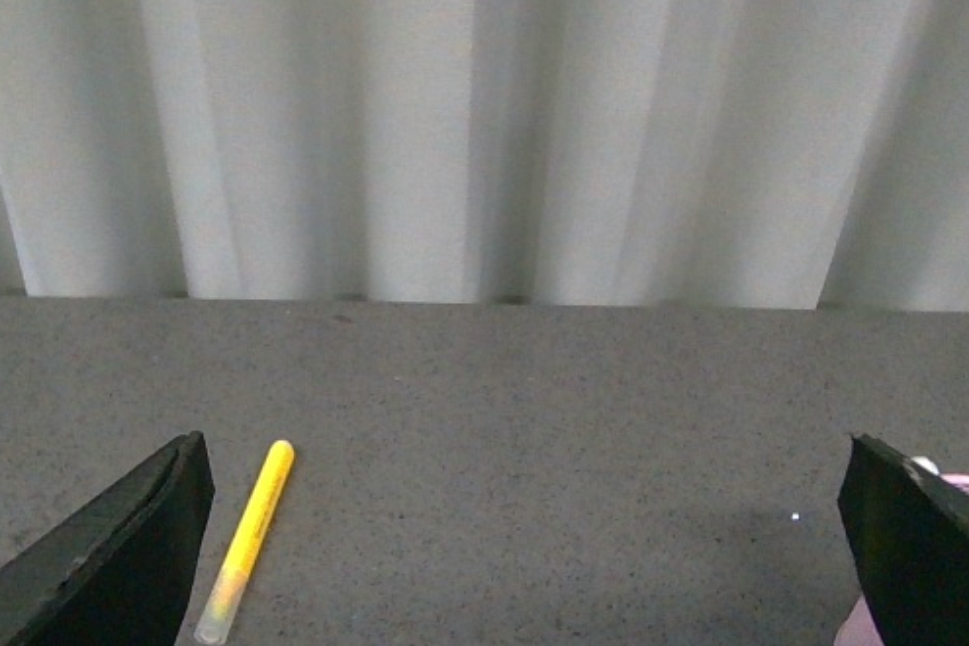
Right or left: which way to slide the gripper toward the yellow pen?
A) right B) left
B)
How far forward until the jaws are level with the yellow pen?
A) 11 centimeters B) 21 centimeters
B)
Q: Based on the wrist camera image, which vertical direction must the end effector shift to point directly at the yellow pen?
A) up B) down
B)
